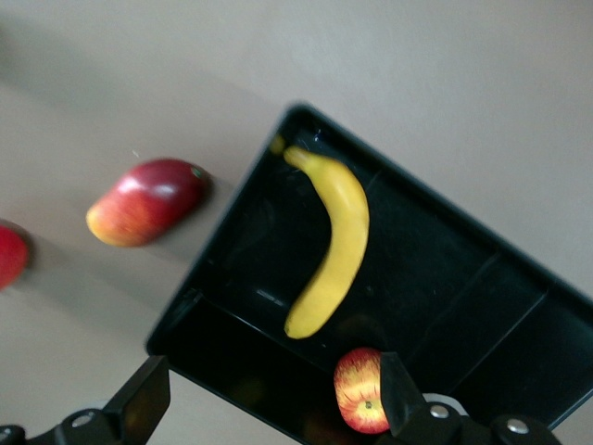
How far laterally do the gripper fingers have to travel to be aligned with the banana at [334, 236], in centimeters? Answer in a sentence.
Measured sideways from the fingers, the position of the banana at [334, 236] is 4.1 centimeters to the right.
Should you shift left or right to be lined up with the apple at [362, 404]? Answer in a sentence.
The side of the gripper that the apple at [362, 404] is on is the right.
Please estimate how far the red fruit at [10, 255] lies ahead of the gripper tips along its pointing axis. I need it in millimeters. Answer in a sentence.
The fingertips would draw level with the red fruit at [10, 255] after a forward move of 193 millimeters.
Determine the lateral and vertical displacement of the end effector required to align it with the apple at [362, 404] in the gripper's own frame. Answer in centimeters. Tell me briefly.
You'd move 7.1 centimeters to the right and 12.4 centimeters down.
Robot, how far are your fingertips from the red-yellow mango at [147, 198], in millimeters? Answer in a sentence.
The straight-line distance between the gripper tips and the red-yellow mango at [147, 198] is 207 millimeters.
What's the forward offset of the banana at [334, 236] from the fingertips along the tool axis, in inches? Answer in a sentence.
The approach-axis offset between the TCP and the banana at [334, 236] is 6.5 inches.
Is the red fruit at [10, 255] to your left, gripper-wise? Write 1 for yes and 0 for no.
1
